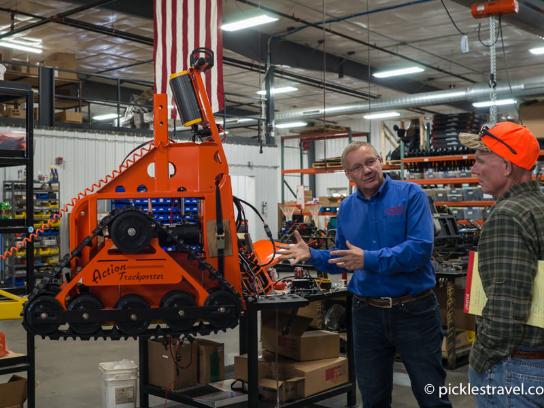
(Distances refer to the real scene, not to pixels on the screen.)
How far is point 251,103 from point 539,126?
37.8 feet

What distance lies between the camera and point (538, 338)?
1702 millimetres

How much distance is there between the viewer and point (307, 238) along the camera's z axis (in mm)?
11005

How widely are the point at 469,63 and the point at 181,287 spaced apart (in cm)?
1570

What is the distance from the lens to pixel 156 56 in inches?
347

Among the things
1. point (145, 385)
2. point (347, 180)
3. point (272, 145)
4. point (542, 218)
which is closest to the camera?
point (542, 218)

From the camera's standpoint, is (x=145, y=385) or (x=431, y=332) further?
(x=145, y=385)

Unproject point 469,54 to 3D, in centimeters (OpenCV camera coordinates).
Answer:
(536, -407, 1521)

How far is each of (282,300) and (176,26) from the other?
6535mm

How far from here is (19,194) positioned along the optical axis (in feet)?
32.5

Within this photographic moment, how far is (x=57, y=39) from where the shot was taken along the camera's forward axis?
13108 mm

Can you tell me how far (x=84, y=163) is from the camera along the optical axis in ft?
35.8

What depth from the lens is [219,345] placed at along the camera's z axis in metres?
4.29

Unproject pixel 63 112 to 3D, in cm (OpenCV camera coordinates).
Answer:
(-410, -180, 1091)

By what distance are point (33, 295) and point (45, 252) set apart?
26.1 feet

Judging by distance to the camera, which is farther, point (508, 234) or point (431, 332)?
point (431, 332)

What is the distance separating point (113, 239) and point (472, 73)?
56.0ft

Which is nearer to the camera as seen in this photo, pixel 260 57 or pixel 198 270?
pixel 198 270

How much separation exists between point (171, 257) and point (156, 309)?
0.26 metres

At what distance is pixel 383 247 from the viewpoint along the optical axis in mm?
2822

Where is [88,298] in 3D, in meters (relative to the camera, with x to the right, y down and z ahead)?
(-0.85, 0.44, 2.57)

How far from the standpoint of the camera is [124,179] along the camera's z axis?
297 cm

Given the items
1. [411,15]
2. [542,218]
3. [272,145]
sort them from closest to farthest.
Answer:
1. [542,218]
2. [411,15]
3. [272,145]
